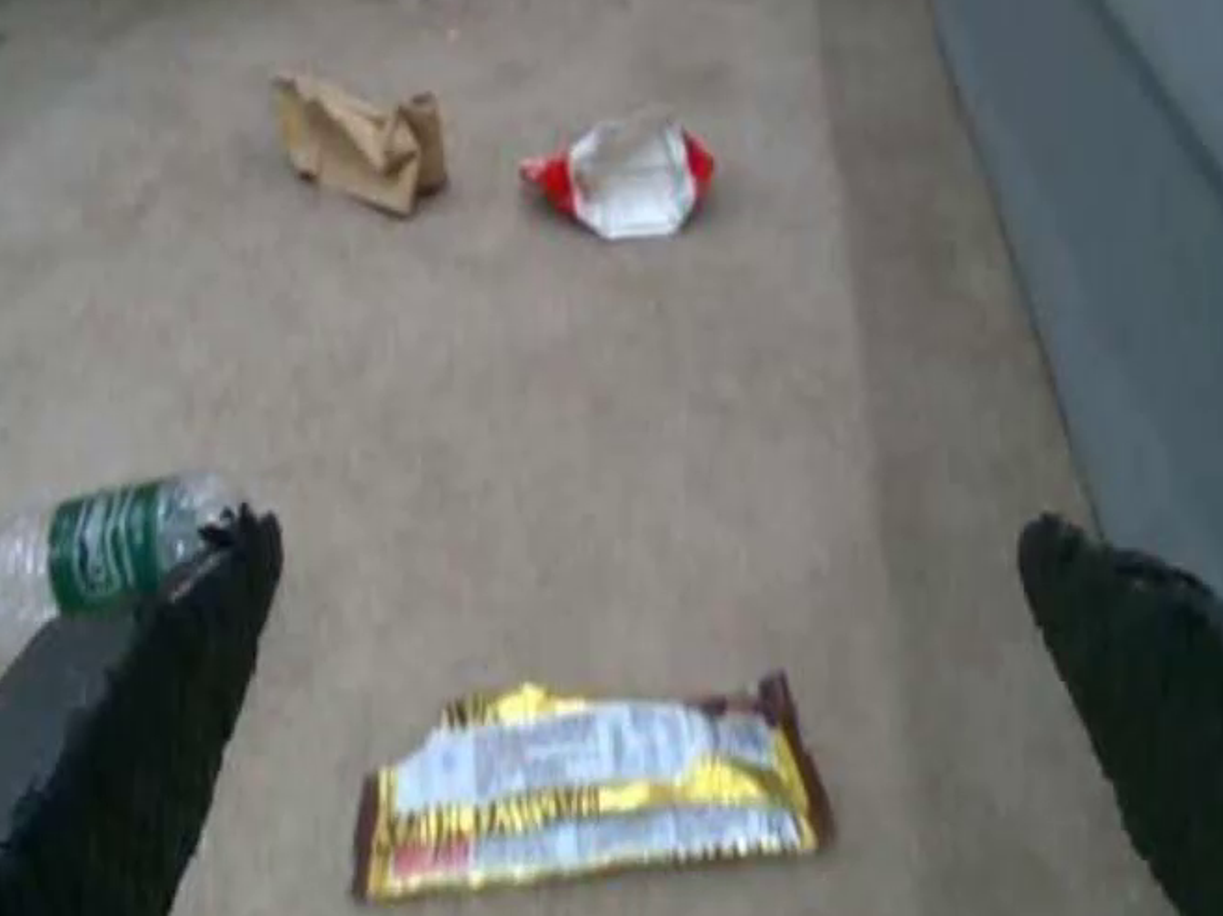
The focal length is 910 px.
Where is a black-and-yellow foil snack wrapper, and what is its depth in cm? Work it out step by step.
Position in the image: (591, 790)
Opposite edges: (362, 804), (804, 753)
Size in pixels = √((804 − 362)² + (804 − 753)²) = 445 px
Real size ≈ 20.4 cm
Depth = focal length × real size ÷ size in pixels = 910 × 20.4 ÷ 445 = 41.7 cm
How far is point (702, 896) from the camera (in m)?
0.385
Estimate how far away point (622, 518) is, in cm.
53.0
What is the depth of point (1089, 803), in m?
0.406
